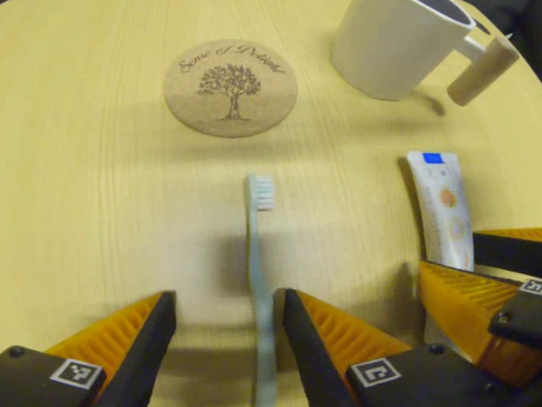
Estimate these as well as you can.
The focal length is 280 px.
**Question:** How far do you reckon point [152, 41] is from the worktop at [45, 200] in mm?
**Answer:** Measured in 3D, the distance from point [152, 41] to the worktop at [45, 200] is 148 millimeters.

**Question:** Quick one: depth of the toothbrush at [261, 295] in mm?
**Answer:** The estimated depth of the toothbrush at [261, 295] from the camera is 135 millimeters.

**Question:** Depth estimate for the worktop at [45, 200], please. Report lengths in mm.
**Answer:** The scene depth at the worktop at [45, 200] is 132 millimeters.

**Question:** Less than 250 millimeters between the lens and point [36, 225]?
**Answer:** yes

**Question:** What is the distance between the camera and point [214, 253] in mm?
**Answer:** In camera coordinates, point [214, 253] has a depth of 143 millimeters.

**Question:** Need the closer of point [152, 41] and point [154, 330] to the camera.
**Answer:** In the depth comparison of point [152, 41] and point [154, 330], the closer one is point [154, 330].

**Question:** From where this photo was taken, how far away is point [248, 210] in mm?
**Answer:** The camera is separated from point [248, 210] by 145 millimeters.

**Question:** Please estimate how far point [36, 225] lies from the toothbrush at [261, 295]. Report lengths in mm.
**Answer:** Taking depth into account, point [36, 225] and the toothbrush at [261, 295] are 148 millimeters apart.

